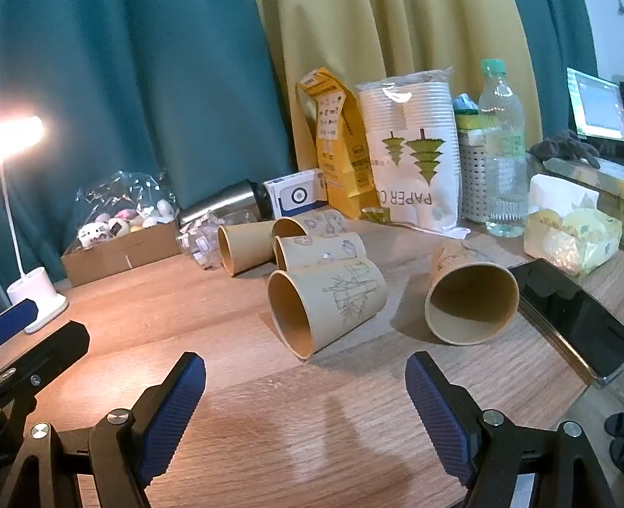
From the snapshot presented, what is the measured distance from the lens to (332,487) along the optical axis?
5.26 inches

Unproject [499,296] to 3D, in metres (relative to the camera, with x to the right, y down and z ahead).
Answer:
(0.155, 0.032, 0.215)

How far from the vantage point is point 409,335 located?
0.784ft

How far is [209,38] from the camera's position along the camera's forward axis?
1.461ft

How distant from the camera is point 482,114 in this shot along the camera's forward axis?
31.5cm

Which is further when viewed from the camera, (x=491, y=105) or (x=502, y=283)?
(x=491, y=105)

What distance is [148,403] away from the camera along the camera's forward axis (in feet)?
0.247

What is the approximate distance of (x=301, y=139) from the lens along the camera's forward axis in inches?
23.06

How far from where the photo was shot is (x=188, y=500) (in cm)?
12.8

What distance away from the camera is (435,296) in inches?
10.08

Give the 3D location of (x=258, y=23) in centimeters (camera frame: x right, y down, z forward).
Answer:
(-10.6, -47.7, 48.9)

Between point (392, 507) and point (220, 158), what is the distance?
59.1 centimetres

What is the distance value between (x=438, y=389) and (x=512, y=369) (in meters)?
0.146

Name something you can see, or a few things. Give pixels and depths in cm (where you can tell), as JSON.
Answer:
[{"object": "water bottle", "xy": [503, 156]}, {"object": "yellow bag", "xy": [334, 146], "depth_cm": 49.0}, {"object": "black phone", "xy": [577, 319]}, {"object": "separate cup", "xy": [470, 297], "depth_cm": 25.4}, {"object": "bamboo-print cup", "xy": [325, 304], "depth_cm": 20.9}, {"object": "paper-cup pack", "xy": [409, 146], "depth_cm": 38.2}]

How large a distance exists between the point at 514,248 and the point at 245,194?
0.450 meters

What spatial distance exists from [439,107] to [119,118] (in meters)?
0.586

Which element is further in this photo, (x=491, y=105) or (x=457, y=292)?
(x=491, y=105)

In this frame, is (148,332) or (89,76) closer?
(148,332)
